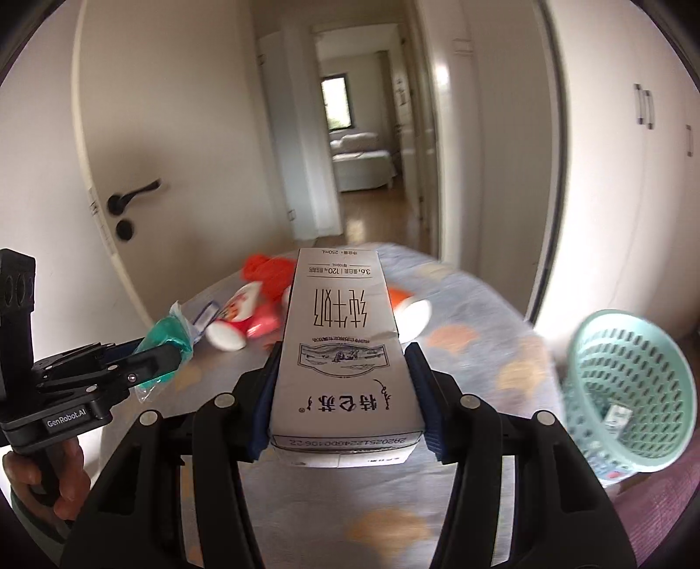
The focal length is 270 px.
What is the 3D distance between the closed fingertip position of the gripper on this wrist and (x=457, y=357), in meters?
0.181

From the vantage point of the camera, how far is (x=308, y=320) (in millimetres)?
124

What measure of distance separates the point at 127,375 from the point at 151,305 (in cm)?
58.2

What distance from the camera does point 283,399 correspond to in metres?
0.087

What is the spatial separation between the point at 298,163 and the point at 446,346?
7.512 ft

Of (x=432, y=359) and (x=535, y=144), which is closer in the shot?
(x=432, y=359)

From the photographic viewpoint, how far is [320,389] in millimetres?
93

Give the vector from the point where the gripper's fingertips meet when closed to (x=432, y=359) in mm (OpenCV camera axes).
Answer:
(87, 44, 140)

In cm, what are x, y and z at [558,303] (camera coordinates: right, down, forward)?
(61.3, 6.1, 61.9)

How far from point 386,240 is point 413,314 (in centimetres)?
210.5

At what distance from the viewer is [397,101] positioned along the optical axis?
8.040 feet

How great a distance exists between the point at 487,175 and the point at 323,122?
1.623 meters

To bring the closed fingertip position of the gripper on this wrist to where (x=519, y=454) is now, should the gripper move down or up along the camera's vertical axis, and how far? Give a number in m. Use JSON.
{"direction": "down", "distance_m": 0.018}

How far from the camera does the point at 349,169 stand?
3.552 metres

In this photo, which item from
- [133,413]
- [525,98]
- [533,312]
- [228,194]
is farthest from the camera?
[228,194]

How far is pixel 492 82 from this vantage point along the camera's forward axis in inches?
25.92

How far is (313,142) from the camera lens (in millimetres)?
2089

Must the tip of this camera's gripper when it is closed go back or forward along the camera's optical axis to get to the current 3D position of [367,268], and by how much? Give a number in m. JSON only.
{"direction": "forward", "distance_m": 0.035}

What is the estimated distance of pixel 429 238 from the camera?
2.250 meters

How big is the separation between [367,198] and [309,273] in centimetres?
350.0

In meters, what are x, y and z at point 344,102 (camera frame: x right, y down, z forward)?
(-0.077, -3.394, 4.282)

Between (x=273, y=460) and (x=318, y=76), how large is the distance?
8.413 feet

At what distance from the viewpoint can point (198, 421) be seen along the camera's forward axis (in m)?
0.064

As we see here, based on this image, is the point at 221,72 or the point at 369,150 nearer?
the point at 221,72

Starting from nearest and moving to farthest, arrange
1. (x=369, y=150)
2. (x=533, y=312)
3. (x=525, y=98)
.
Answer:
(x=525, y=98) < (x=533, y=312) < (x=369, y=150)

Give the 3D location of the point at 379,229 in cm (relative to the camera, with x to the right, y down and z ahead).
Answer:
(29.6, -51.7, 255.1)

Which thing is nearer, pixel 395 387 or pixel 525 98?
pixel 395 387
